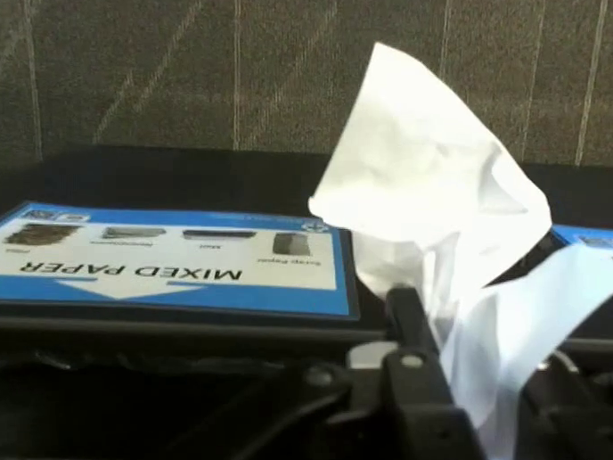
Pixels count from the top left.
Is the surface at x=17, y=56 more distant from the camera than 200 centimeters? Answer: no
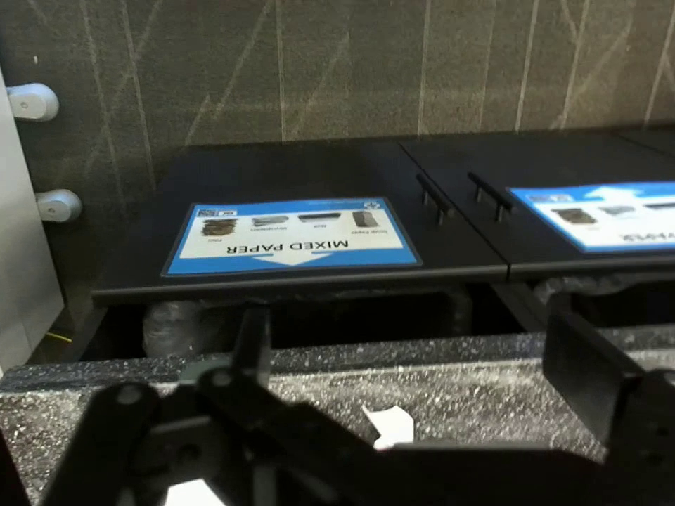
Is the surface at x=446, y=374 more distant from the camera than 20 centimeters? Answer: yes
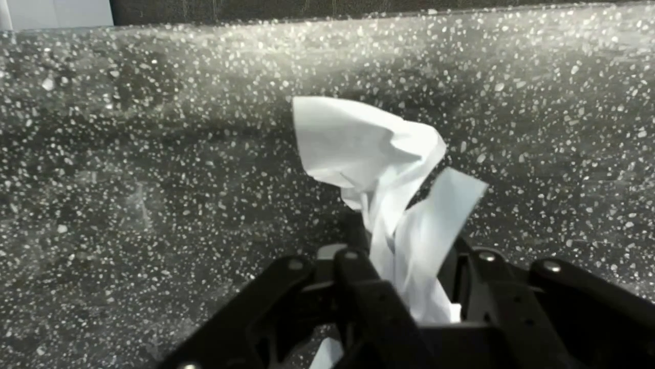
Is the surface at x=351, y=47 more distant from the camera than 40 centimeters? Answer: no
